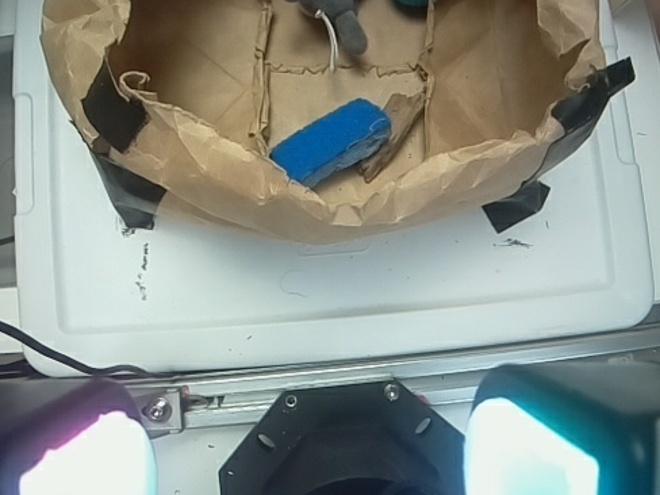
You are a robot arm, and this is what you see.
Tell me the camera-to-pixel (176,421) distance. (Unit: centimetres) About 26.3 cm.
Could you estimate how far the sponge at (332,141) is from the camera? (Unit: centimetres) About 25.8 cm.
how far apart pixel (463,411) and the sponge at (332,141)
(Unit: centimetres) About 18.4 cm.
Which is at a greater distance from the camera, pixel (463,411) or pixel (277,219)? Pixel (463,411).
